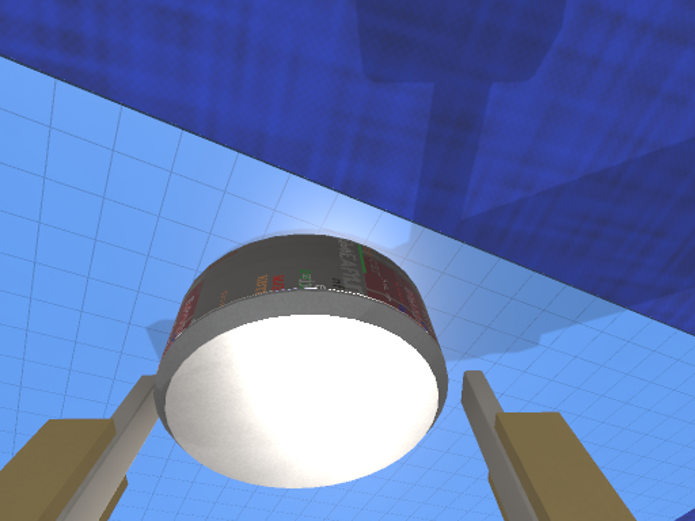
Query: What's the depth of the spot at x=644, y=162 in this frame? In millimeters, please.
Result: 128
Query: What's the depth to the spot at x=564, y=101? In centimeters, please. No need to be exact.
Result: 12
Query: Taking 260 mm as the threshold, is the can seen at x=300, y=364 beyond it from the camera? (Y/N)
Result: N.
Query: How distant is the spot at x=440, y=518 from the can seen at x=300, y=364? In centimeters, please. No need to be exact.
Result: 18
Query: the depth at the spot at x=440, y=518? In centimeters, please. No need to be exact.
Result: 24
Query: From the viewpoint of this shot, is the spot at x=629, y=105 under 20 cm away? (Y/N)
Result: Y.
